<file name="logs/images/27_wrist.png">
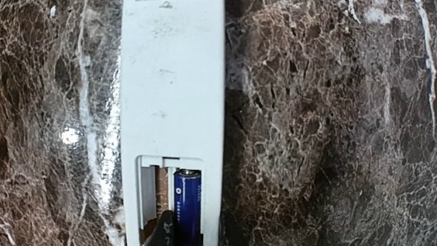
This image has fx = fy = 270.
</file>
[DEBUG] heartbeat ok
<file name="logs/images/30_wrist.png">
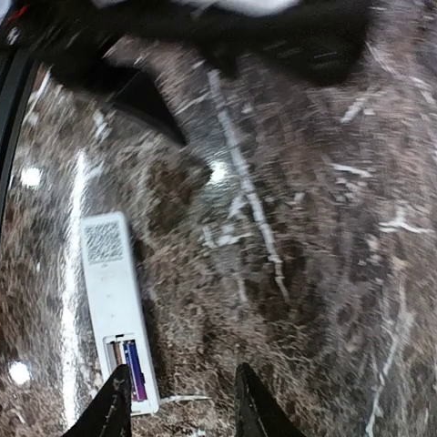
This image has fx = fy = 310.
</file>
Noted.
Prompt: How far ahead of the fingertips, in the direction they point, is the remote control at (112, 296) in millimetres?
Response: 104 mm

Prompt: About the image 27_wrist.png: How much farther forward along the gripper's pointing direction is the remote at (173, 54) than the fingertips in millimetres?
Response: 18 mm

